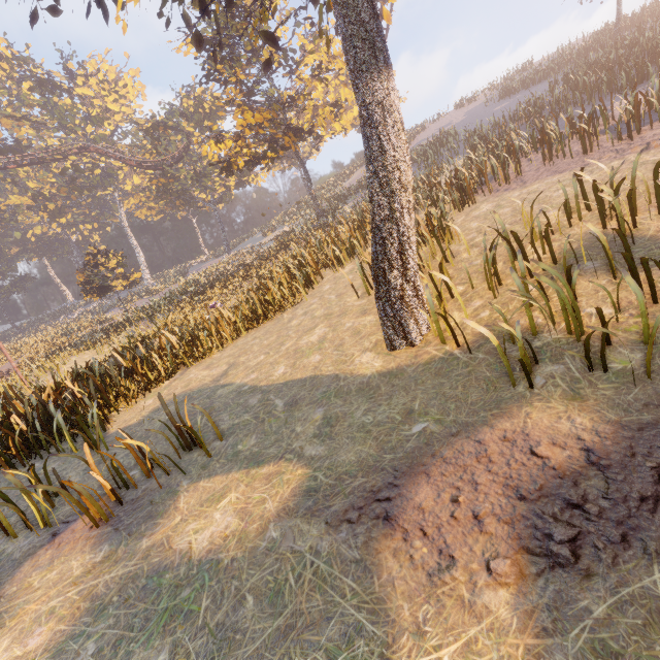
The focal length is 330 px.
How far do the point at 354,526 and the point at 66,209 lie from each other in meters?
69.4

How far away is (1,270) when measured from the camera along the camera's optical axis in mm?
54875

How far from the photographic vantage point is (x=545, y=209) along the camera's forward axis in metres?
8.09

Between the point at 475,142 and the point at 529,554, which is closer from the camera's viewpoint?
the point at 529,554

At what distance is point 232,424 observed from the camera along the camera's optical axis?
6.07m

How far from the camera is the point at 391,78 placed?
183 inches

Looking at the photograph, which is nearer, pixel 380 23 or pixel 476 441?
pixel 476 441

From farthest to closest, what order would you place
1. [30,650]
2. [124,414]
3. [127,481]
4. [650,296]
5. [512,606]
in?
[124,414] → [127,481] → [650,296] → [30,650] → [512,606]

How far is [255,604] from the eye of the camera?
284 centimetres

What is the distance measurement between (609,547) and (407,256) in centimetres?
401

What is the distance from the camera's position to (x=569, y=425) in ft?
10.4

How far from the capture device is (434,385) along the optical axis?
458cm

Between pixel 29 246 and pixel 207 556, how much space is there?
288 feet

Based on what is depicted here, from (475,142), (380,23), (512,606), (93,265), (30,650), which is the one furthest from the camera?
(93,265)

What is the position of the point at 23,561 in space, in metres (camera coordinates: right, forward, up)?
(-4.14, 4.46, -3.13)

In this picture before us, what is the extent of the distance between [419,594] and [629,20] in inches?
2203

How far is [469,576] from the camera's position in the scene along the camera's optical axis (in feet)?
7.98

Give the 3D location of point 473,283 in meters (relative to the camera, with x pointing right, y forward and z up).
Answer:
(2.90, 6.66, 0.95)

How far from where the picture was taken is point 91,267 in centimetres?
3206

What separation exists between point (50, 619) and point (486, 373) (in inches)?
221

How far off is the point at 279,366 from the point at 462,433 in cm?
468

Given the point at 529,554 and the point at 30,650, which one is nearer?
the point at 529,554

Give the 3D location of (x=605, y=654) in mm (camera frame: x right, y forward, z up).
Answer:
(1548, 1852, -1820)
